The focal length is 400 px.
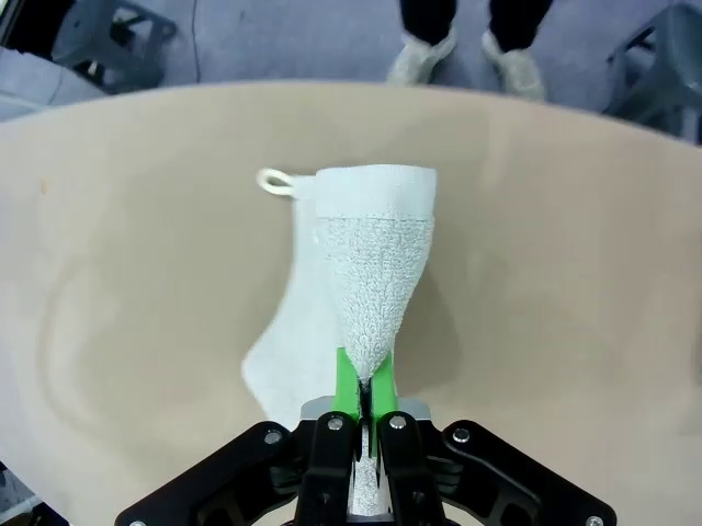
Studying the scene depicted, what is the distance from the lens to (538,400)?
0.26 meters

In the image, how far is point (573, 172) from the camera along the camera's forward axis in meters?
0.25

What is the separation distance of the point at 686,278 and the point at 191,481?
0.34 metres

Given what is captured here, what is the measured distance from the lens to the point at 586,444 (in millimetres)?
253

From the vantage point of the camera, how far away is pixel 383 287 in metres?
0.13

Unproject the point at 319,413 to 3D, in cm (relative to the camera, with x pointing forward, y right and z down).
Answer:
(11.4, -1.0, 4.3)

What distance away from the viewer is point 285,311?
0.996ft

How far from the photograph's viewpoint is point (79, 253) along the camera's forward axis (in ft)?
1.19

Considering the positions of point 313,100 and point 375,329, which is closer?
point 375,329

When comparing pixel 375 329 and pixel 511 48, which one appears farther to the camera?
pixel 511 48

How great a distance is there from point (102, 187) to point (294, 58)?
108.5cm

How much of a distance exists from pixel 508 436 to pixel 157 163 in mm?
382

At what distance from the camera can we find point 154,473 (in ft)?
1.15

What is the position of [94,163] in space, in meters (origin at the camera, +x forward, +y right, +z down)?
(0.355, -0.277, -0.115)

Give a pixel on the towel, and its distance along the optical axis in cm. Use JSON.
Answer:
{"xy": [362, 252], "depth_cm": 12.9}

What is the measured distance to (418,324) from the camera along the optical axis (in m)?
0.28

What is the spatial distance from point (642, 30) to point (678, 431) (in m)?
1.14

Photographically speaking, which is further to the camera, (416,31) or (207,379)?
(416,31)
